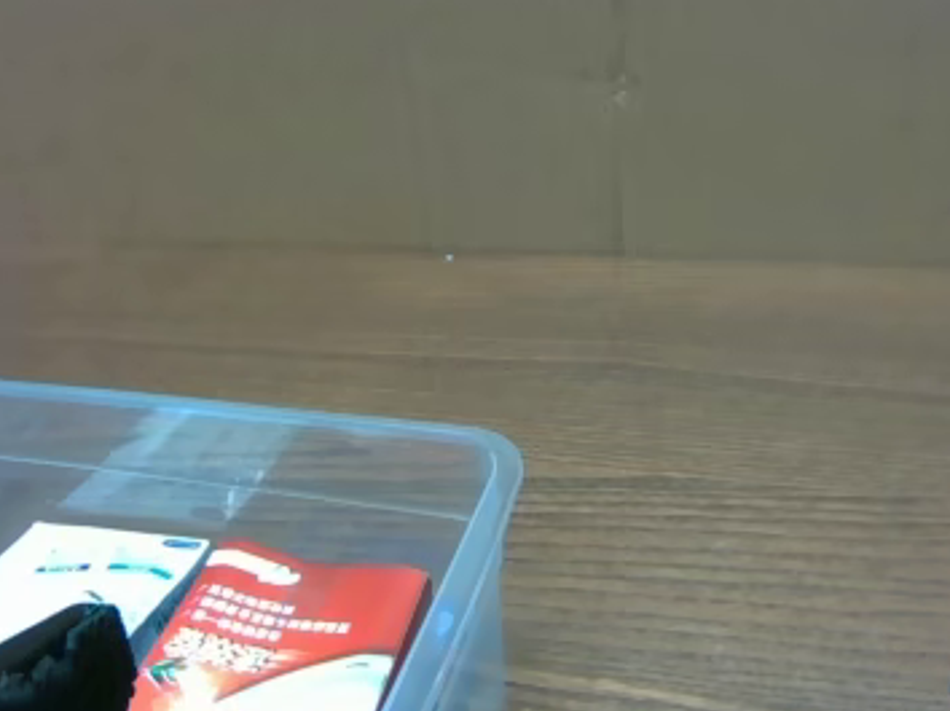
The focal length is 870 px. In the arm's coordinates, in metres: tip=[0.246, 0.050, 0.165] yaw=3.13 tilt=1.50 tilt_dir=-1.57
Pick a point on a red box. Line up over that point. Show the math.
Red box: at (277, 650)
Going straight down, the gripper lands: below the image
Gap right in the image ≈ -0.081 m
Gap up in the image ≈ 0.108 m
Image right, in the arm's axes = (cos(yaw), sin(yaw)) = (cos(3.13), sin(3.13)) = (-1.000, 0.012)
Image up, in the arm's axes = (-sin(yaw), cos(yaw)) = (-0.012, -1.000)
Move = gap right * image right + gap up * image up = -0.081 * (-1.000, 0.012) + 0.108 * (-0.012, -1.000) = (0.080, -0.109) m
Goal = tip + move = (0.246, 0.050) + (0.080, -0.109) = (0.326, -0.059) m
Distance to move = sqrt(0.080^2 + (-0.109)^2) = 0.135 m
Already lined up (within 0.02 m)? 0.135 >= 0.02, so no
